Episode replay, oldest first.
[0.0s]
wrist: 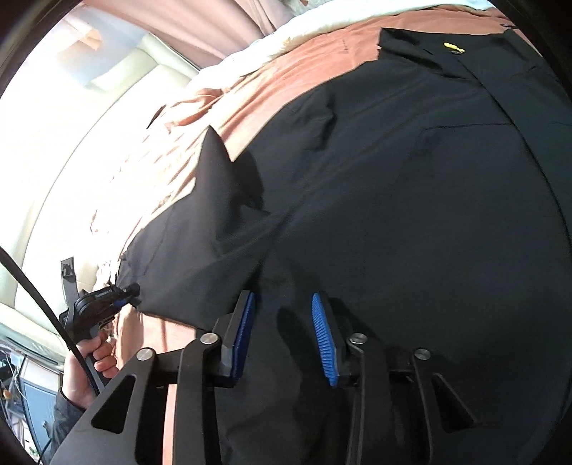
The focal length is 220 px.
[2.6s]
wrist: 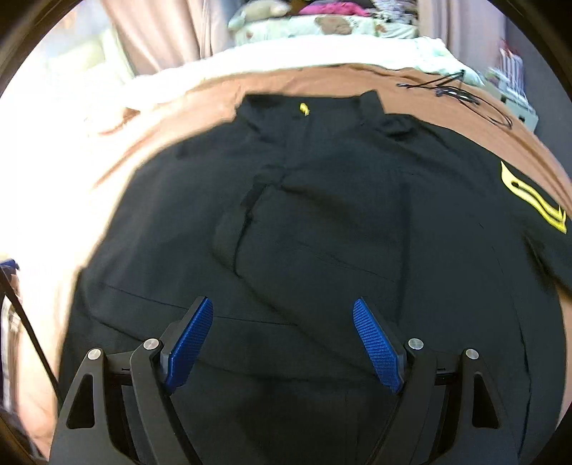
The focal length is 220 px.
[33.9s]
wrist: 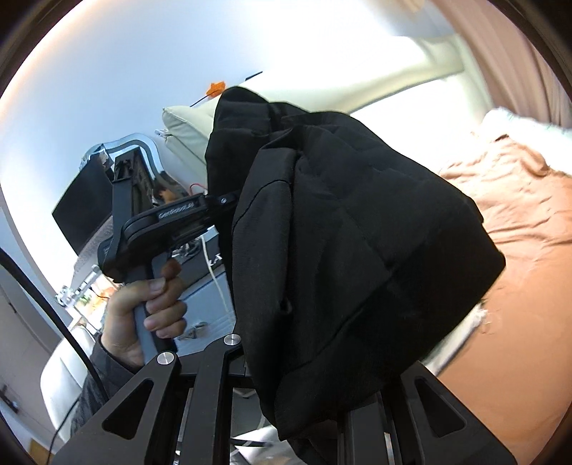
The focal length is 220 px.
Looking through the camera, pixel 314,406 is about five centimetres away.
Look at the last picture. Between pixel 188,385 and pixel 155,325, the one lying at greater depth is pixel 155,325.
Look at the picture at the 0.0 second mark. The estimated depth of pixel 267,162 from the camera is twenty-one centimetres.
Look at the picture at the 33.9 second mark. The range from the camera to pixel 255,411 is twenty-two centimetres.
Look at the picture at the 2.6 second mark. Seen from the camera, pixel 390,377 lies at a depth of six centimetres.
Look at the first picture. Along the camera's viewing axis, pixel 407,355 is seven centimetres out.
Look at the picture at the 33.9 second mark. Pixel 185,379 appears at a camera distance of seven centimetres.
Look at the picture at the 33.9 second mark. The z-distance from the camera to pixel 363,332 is five centimetres.
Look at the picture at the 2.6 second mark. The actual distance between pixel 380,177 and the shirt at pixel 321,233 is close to eight centimetres.
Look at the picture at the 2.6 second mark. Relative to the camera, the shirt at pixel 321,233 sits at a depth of seventeen centimetres.
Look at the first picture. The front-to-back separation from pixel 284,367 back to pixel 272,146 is ten centimetres.
